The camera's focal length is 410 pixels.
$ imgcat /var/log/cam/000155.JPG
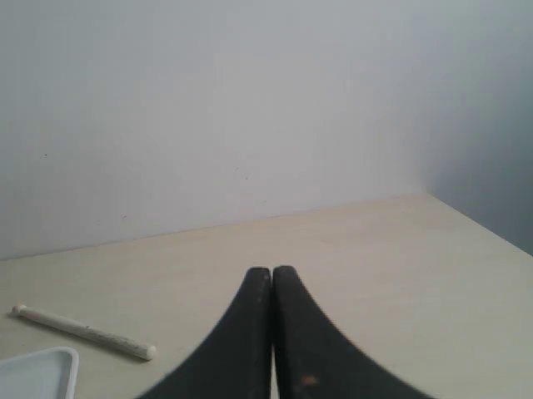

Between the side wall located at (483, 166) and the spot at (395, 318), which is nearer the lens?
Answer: The spot at (395, 318)
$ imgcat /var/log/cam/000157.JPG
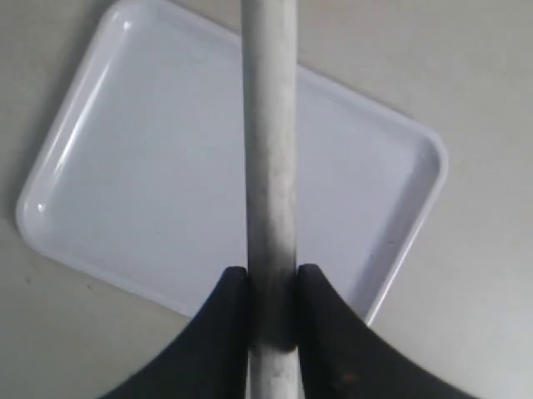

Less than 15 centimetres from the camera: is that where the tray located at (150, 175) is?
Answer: No
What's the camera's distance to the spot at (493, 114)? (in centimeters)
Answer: 30.0 centimetres
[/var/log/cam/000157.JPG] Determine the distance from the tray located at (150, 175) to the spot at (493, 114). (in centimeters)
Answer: 25.0 centimetres
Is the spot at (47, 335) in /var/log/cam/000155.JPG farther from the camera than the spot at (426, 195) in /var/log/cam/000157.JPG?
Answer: Yes
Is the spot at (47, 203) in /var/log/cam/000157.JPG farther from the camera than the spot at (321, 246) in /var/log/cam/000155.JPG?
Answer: No
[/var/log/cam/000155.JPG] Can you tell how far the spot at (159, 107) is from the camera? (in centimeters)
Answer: 60.9 centimetres
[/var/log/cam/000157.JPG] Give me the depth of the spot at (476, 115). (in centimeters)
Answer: 30.0 centimetres
